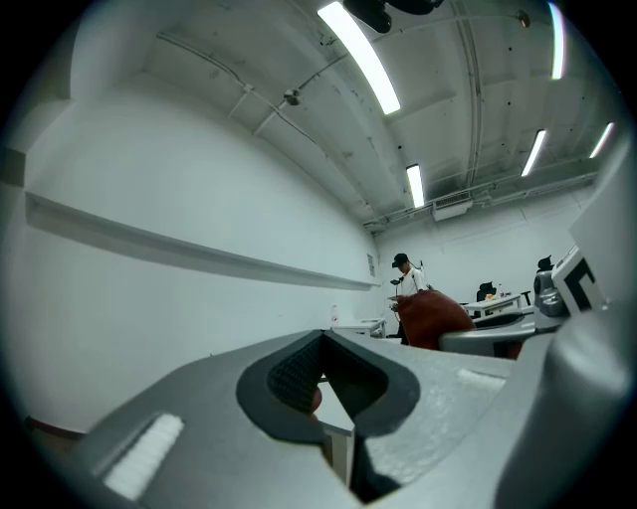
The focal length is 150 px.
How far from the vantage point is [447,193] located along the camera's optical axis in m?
2.853

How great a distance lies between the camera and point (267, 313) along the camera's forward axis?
128.0 cm

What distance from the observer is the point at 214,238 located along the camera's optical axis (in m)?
0.950

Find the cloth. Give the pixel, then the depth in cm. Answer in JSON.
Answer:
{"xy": [434, 316], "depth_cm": 14.4}

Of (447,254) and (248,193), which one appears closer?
(248,193)

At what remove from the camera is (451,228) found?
302.2cm

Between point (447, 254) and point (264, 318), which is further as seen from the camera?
point (447, 254)

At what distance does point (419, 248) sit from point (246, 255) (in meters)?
3.869

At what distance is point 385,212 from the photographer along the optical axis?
353.4 centimetres

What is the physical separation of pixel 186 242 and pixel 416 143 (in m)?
3.189

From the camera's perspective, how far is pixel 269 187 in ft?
4.920

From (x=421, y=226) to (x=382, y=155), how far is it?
7.778 feet

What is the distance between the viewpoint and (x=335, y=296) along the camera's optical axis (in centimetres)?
220.7

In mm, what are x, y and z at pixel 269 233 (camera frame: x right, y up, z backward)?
(-479, 207, -1365)

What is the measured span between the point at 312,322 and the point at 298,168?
2133 millimetres

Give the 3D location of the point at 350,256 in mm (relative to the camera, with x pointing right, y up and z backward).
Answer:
(545, -35, -2616)

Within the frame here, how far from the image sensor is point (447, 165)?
2.146m

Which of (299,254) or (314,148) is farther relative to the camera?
(314,148)
